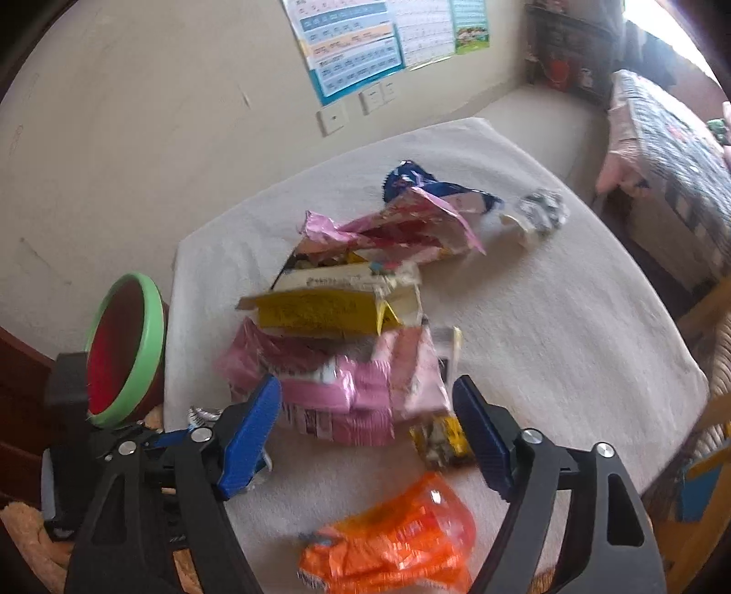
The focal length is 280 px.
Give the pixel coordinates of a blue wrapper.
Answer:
[429, 187]

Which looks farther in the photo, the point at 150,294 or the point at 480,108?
the point at 480,108

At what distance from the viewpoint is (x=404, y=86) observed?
0.767 metres

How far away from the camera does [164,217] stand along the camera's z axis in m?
0.502

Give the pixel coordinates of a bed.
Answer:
(675,160)

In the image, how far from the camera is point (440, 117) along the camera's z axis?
1.011 meters

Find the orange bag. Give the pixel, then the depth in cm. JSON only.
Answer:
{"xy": [392, 543], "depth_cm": 12.6}

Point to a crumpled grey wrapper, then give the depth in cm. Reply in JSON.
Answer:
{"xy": [539, 214], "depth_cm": 20.5}

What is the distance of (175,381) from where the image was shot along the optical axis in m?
0.254

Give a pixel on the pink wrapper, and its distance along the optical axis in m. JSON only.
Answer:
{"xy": [346, 384], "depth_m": 0.166}

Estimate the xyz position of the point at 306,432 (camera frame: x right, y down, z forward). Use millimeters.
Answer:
(-39, 80, 167)

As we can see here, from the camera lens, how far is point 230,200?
620mm

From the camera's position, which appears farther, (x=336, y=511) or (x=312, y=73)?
(x=312, y=73)

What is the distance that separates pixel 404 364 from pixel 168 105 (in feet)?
2.132

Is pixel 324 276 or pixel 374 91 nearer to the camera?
pixel 324 276

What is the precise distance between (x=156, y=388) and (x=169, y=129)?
20.28 inches

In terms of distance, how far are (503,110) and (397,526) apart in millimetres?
1793

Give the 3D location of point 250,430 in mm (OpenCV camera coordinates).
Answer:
(-39, 41, 82)

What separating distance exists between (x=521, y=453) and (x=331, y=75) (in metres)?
0.871

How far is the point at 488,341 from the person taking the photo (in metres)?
0.210

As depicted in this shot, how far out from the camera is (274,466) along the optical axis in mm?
198

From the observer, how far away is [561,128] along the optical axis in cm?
102.2
